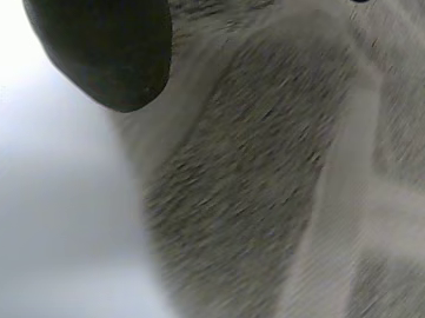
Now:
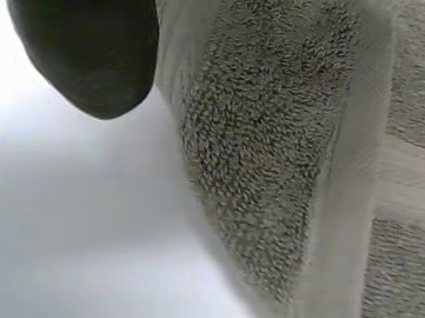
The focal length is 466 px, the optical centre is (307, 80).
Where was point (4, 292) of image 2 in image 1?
out of view
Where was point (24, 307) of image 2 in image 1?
out of view
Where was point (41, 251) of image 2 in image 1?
out of view
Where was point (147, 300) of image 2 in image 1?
out of view
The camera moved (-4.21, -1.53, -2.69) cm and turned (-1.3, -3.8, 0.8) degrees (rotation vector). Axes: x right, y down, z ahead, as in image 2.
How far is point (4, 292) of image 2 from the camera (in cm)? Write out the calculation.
Match in image 1: out of view, so can't triangulate
Depth: about 11.9 cm
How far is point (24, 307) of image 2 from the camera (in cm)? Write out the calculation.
Match in image 1: out of view, so can't triangulate
Depth: about 11.9 cm
